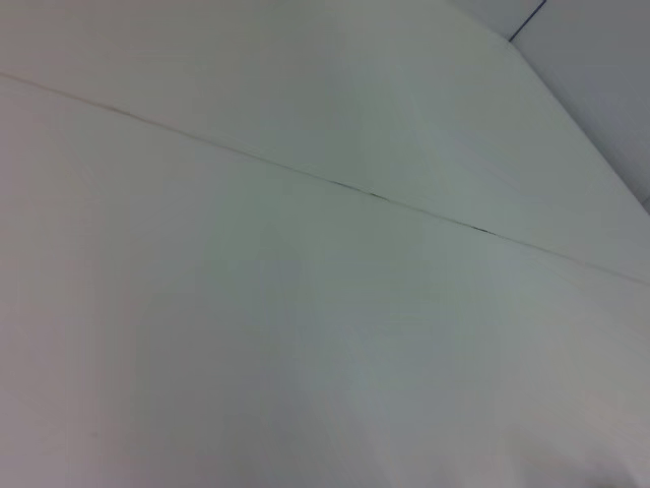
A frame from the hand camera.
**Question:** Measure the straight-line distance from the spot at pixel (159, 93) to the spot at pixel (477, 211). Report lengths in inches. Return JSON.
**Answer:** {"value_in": 11}

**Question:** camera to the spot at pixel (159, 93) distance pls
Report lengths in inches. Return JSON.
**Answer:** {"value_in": 13}

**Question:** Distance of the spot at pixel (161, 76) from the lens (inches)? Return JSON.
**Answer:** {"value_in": 14}

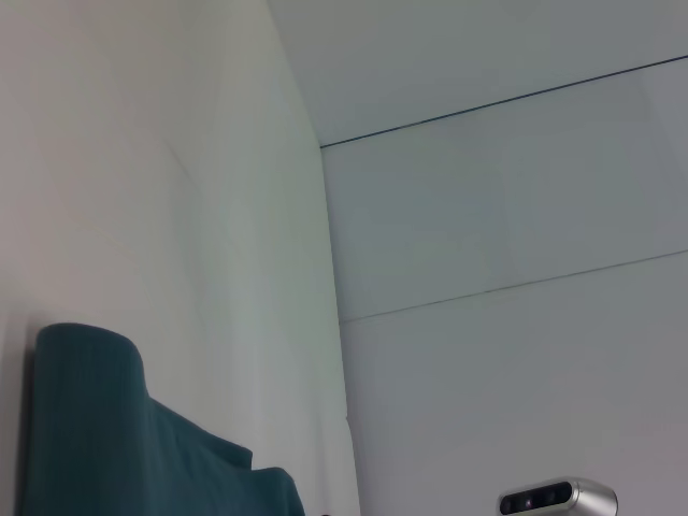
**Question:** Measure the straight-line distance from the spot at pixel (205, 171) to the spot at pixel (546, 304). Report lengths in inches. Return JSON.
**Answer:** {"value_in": 26}

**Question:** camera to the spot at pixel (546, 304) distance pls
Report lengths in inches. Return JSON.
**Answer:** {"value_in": 41}

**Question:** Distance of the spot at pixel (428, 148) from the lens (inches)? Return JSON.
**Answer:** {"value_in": 49}

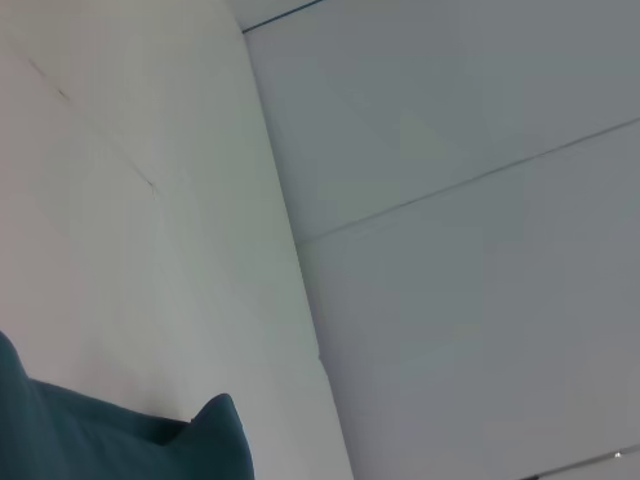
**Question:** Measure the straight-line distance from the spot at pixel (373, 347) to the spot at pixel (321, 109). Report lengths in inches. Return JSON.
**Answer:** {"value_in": 15}

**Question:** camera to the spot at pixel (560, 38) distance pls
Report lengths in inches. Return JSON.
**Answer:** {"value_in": 43}

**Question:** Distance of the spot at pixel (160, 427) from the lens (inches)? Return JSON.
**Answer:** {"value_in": 16}

